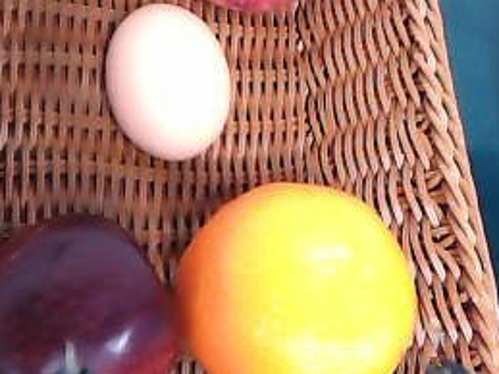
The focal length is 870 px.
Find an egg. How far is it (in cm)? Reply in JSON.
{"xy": [168, 74], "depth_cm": 29.5}
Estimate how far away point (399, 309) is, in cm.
27.1
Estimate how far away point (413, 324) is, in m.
0.279
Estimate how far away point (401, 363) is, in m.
0.305
